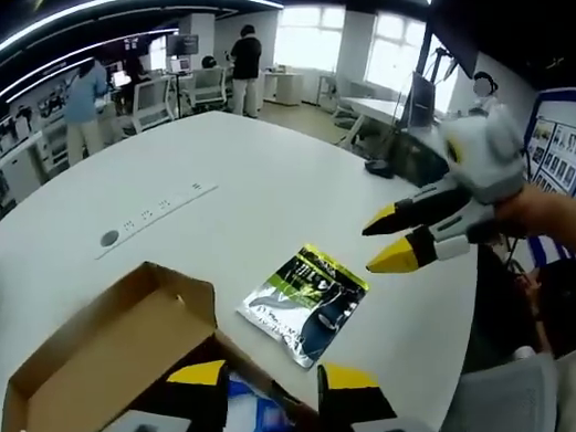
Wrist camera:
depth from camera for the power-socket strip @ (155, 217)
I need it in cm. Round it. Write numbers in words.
Thirty-nine centimetres.
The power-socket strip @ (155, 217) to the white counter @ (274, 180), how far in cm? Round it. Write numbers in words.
Twenty-seven centimetres.
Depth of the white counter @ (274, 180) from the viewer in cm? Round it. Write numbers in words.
Fifty-three centimetres.
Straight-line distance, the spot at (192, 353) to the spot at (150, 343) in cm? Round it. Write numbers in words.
Six centimetres.
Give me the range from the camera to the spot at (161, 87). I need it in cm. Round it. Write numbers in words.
One hundred eighty-three centimetres.
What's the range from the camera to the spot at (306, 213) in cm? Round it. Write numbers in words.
Forty-four centimetres.
